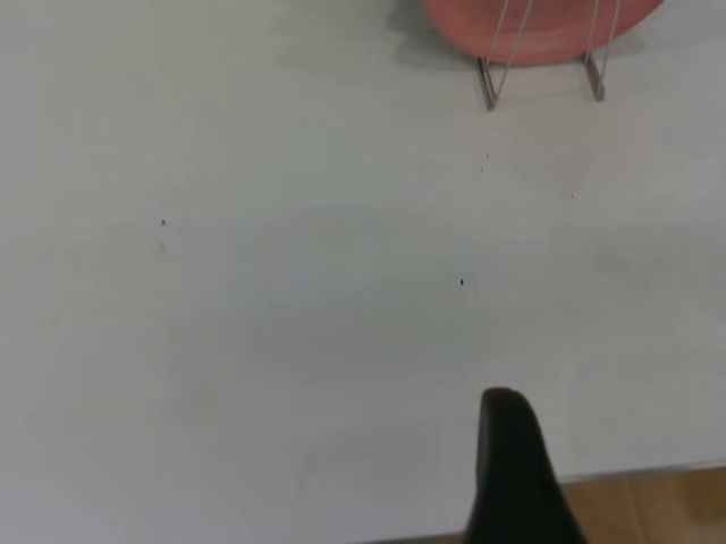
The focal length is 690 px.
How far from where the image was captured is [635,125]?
1.723 feet

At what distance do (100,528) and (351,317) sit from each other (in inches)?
7.65

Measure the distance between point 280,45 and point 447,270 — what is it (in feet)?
0.779

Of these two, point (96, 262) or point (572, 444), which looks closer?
point (572, 444)

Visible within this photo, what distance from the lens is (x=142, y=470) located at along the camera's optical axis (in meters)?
0.421

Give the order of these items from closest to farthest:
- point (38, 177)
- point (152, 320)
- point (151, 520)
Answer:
point (151, 520), point (152, 320), point (38, 177)

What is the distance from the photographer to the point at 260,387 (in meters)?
0.442

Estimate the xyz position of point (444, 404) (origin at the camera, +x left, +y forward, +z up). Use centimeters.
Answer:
(-4.6, 43.6, -7.8)

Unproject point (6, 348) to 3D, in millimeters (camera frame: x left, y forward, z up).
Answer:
(236, 454, -44)

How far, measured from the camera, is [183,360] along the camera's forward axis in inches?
17.69

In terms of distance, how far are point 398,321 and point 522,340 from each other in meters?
0.081

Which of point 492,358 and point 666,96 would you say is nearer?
point 492,358

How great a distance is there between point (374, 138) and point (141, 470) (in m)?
0.282

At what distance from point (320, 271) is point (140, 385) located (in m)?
0.137

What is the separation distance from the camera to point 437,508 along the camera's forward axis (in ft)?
1.345

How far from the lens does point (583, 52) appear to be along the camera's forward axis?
0.540 meters

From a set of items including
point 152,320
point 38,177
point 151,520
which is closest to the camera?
point 151,520

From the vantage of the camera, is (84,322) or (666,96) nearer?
(84,322)

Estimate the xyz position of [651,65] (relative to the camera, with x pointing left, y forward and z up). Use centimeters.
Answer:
(-22.0, 55.0, 16.9)

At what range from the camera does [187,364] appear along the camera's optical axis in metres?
0.448

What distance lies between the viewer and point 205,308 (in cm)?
46.5

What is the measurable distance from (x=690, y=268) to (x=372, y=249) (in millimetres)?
215

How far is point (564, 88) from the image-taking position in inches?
21.29
